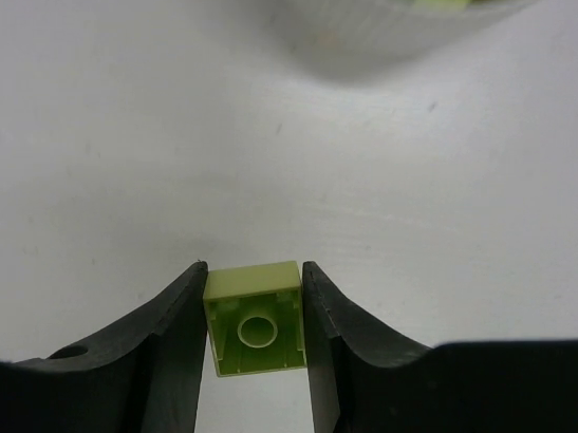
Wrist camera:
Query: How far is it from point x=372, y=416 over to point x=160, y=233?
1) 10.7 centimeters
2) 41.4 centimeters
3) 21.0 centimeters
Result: 3)
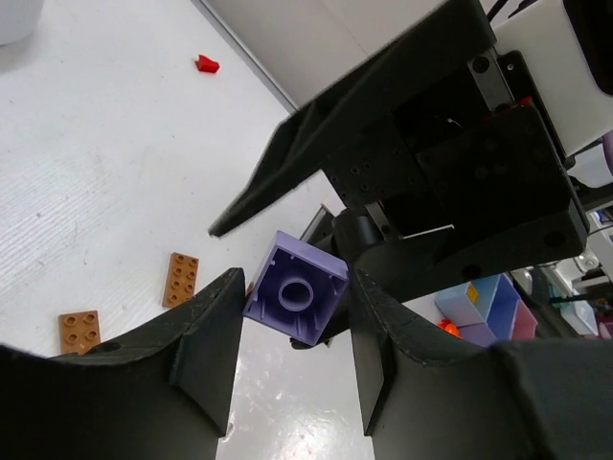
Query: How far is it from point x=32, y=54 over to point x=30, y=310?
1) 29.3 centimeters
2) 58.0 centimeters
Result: 1)
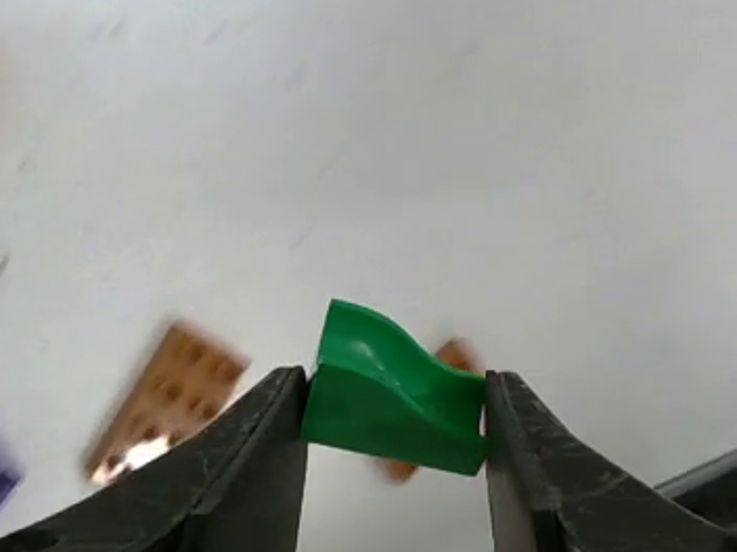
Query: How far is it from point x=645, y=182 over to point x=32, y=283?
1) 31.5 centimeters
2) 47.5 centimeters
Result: 1)
